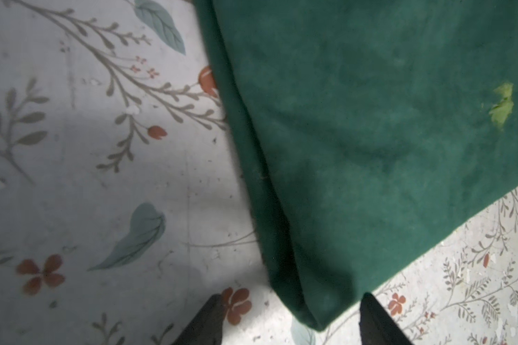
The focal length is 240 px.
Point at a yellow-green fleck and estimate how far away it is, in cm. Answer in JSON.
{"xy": [501, 111], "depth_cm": 15.8}
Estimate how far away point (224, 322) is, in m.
0.10
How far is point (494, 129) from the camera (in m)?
0.16
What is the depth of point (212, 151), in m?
0.10
